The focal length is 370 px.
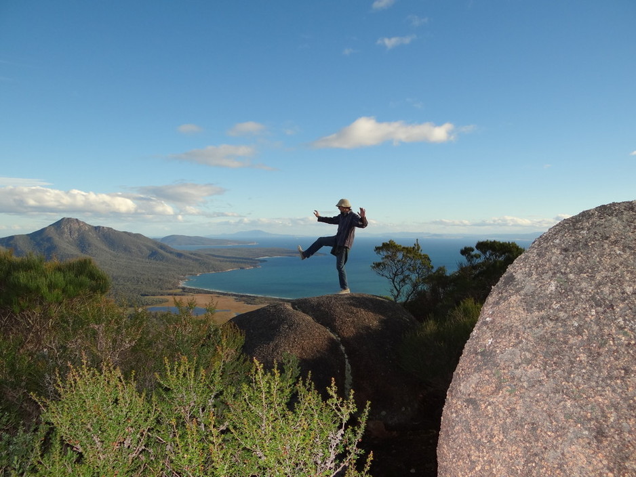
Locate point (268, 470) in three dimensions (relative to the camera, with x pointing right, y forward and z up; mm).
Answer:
(-585, 4387, -2724)

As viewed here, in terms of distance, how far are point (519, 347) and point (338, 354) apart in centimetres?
766

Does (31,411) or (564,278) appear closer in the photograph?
(564,278)

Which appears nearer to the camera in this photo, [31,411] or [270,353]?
[31,411]

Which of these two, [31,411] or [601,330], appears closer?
[601,330]

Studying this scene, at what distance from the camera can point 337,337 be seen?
471 inches

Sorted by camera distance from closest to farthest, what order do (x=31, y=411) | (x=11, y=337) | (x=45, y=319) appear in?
(x=31, y=411) → (x=11, y=337) → (x=45, y=319)

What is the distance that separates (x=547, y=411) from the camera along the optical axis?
4.11 meters

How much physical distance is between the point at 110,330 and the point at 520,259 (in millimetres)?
8846

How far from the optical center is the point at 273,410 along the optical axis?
5.20 metres

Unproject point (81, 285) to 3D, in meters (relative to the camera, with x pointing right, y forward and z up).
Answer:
(-9.15, 14.48, -1.82)

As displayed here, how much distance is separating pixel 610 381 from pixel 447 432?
6.11 feet

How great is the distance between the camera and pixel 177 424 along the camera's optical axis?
241 inches

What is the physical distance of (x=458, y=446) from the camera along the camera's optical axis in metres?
4.45

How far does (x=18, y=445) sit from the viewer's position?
16.4ft

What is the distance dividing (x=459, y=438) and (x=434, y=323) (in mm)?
8331

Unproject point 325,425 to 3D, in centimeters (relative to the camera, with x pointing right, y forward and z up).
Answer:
(11, 551, -275)

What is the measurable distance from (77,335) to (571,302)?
32.1 feet

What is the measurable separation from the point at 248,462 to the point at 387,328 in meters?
8.38

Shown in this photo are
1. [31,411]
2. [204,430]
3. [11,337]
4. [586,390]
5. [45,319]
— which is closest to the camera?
[586,390]

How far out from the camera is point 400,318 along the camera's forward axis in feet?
43.3

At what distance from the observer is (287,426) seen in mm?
4973

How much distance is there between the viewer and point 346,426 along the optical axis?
10289 millimetres
